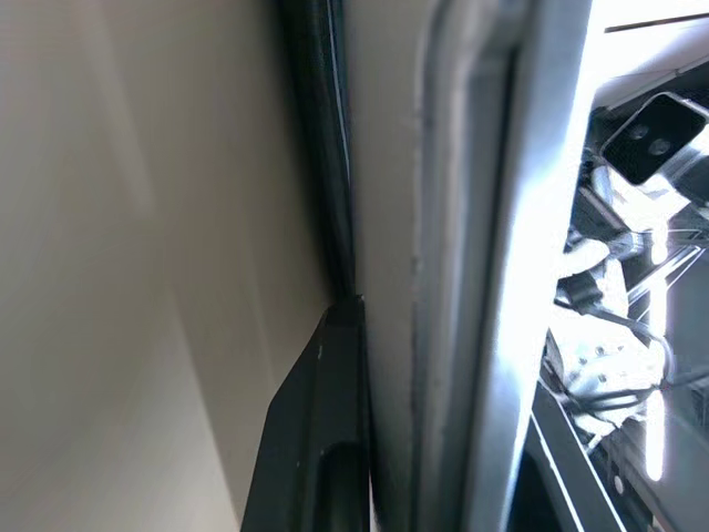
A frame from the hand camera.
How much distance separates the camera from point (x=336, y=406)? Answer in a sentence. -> It's roughly 64 mm from the lens.
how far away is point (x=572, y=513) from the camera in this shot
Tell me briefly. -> Somewhere near 58 mm.
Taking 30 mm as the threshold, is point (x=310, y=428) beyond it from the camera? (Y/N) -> Y.
